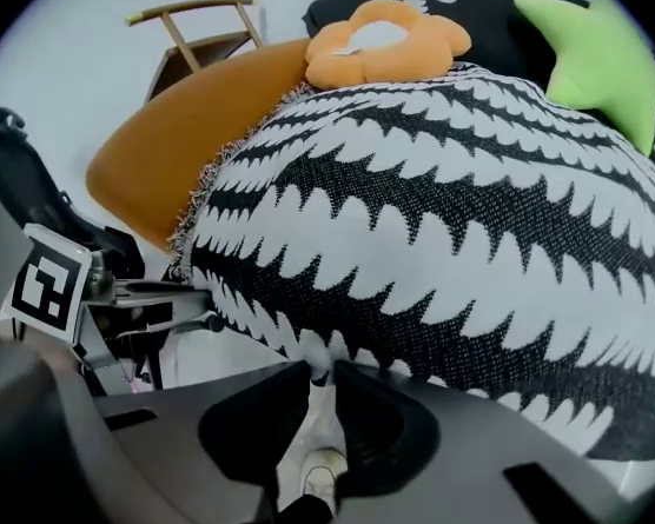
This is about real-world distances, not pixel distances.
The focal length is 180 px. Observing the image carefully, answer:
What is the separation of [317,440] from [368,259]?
52.8cm

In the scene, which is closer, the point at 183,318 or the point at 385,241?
the point at 385,241

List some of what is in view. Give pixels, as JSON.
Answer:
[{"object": "orange flower cushion", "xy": [384, 40]}, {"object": "green star cushion", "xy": [589, 53]}, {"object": "wooden chair", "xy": [197, 28]}]

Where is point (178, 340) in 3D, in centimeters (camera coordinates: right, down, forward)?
(-71.5, 36.9, 64.8)

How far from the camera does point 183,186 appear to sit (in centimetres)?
19.4

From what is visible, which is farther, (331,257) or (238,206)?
(238,206)

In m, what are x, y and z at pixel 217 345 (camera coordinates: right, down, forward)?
(-0.425, 0.318, 0.573)

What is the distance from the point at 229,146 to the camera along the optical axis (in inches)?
9.03

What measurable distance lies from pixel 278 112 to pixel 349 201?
30.8 cm

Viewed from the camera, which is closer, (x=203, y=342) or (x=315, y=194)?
(x=315, y=194)

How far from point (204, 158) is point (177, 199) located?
0.071 metres

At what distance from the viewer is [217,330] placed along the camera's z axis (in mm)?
590

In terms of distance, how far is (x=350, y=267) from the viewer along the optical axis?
88 mm

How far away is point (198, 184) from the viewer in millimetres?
210

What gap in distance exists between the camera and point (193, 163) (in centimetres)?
19.6

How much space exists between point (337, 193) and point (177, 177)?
0.775 feet

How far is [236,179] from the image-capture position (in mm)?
180

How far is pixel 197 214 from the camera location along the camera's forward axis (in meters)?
0.198
